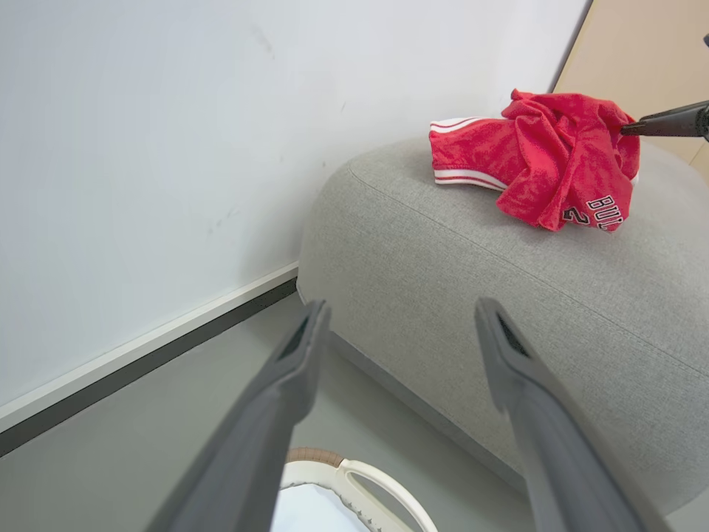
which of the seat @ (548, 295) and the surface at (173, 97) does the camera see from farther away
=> the surface at (173, 97)
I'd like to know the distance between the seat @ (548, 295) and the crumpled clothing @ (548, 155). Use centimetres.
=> 14.7 cm
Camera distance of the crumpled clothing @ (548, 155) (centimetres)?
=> 36.0 cm
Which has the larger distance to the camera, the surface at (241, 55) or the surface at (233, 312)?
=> the surface at (233, 312)
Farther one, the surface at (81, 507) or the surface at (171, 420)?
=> the surface at (171, 420)
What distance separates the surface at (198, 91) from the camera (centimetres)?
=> 41.9 cm
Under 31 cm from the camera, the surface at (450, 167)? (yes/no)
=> no
